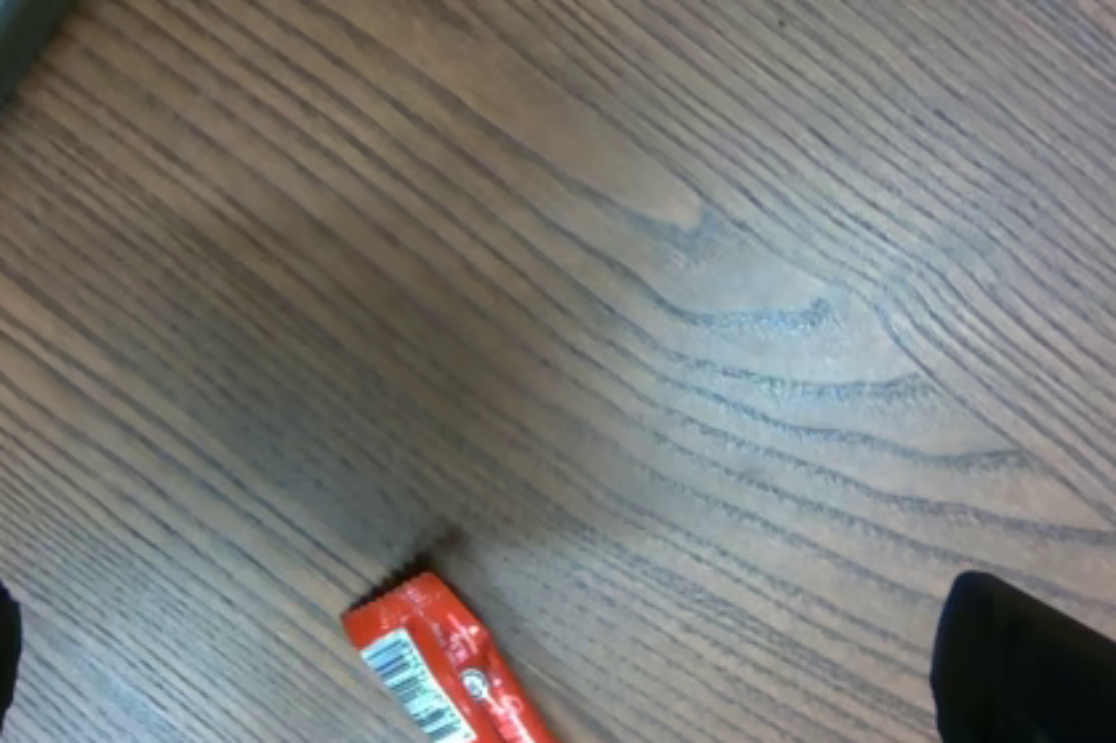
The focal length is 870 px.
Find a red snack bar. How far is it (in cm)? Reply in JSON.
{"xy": [462, 693], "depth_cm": 21.9}
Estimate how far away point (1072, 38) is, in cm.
21.0
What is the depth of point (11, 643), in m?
0.095
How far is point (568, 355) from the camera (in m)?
0.221
